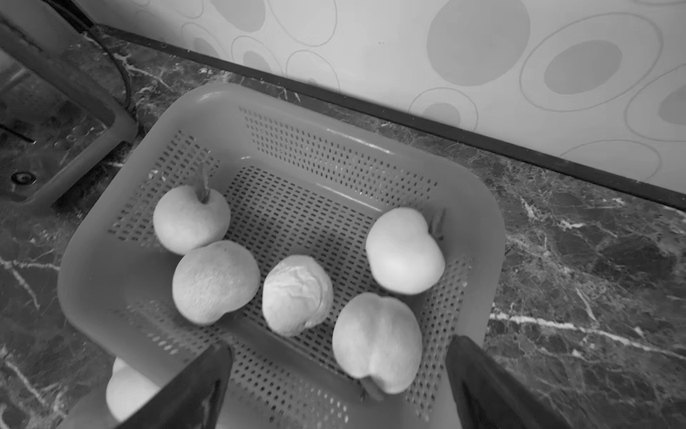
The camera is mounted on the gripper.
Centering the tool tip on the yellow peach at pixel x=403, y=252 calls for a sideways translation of 6 cm right.
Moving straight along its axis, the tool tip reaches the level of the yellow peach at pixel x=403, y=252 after 13 cm.
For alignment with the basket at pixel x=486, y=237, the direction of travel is right.
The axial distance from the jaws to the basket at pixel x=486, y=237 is 11 cm.
